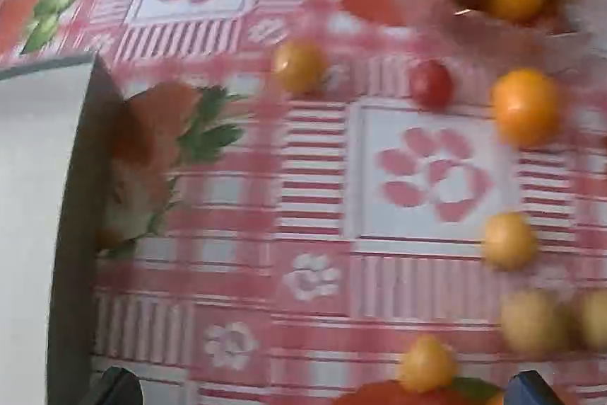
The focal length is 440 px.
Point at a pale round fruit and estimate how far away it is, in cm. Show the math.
Location: (510, 246)
Edges: (509, 212), (509, 270)
Size in the image = 270 - 212 = 58 px
True size ≈ 2.7 cm
Depth = focal length × true size / size in the image = 440 × 2.7 / 58 = 20.5 cm
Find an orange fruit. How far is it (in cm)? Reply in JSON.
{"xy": [526, 99], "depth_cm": 19.6}
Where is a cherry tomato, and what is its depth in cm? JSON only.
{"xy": [431, 83], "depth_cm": 22.2}
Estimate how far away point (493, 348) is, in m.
0.193
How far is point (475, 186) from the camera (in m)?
0.218
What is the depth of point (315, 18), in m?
0.255
